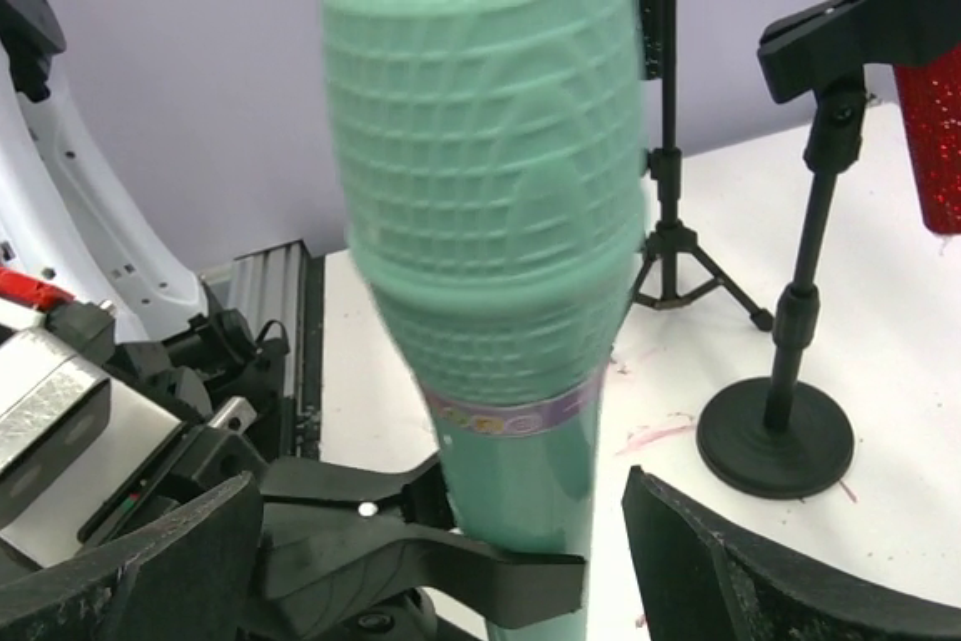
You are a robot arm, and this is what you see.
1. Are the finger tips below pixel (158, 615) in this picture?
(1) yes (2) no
(2) no
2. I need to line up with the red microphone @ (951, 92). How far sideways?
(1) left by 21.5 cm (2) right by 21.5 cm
(2) right by 21.5 cm
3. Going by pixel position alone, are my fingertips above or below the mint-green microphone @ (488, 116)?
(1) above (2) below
(2) below
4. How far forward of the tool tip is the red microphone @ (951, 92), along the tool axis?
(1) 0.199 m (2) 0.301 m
(1) 0.199 m
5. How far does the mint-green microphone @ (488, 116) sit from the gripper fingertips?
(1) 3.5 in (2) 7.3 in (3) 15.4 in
(1) 3.5 in
